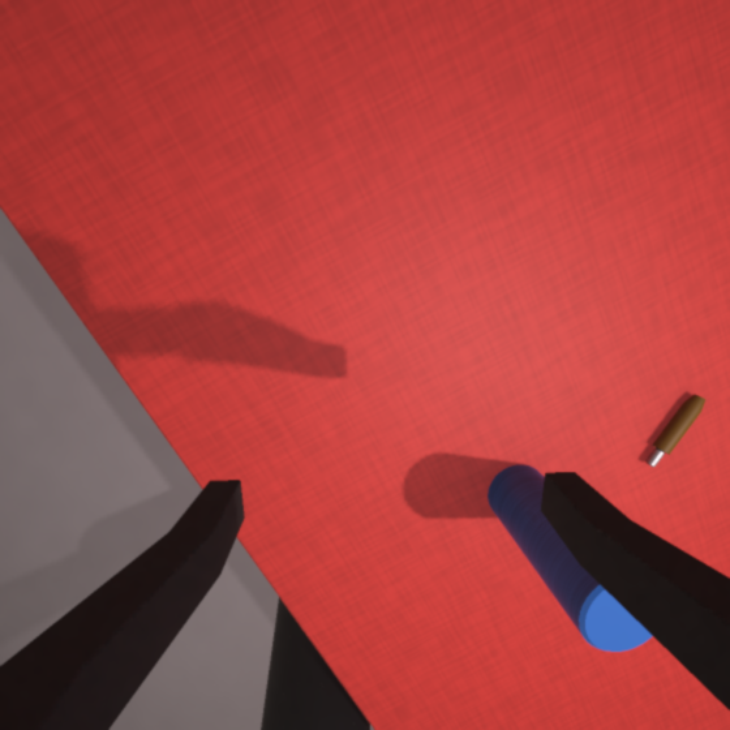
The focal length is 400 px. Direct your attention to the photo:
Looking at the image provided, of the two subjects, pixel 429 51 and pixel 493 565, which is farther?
pixel 493 565

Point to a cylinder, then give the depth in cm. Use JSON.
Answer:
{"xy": [558, 565], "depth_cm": 16.8}

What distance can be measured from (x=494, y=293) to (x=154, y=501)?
90.7 cm

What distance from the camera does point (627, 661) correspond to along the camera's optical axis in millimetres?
278

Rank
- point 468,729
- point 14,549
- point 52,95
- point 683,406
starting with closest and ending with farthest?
point 52,95
point 683,406
point 468,729
point 14,549

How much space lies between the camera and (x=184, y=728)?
39.88 inches

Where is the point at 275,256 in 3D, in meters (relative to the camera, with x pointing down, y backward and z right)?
(-0.053, -0.196, -0.044)

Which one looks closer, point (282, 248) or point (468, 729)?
point (282, 248)

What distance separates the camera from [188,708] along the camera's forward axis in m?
1.001

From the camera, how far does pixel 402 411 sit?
0.221 metres

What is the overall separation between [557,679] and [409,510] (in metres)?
0.172

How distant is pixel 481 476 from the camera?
23.5cm

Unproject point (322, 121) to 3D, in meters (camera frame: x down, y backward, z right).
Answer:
(-0.112, -0.185, -0.020)

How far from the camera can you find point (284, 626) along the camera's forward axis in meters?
0.393

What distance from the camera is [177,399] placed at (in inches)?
8.15

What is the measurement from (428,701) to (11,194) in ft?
1.217

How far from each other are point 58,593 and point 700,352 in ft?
3.991

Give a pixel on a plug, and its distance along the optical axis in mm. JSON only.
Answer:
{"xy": [675, 429], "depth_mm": 231}

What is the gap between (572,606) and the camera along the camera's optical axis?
155 millimetres
